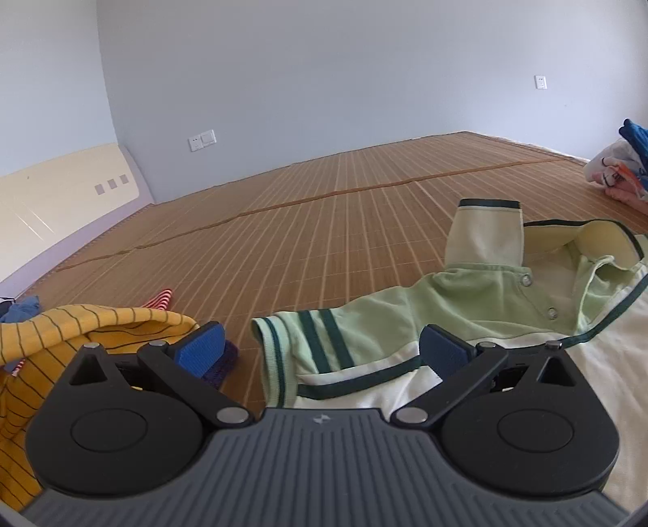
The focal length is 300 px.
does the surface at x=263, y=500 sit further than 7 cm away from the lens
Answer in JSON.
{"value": false}
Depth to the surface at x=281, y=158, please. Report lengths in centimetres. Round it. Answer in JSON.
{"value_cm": 164}
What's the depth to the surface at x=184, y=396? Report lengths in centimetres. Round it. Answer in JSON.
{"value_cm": 6}
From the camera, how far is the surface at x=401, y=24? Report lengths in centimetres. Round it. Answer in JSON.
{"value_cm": 126}
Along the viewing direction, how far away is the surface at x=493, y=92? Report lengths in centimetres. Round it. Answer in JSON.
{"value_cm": 136}
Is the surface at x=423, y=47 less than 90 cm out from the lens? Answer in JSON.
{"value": false}
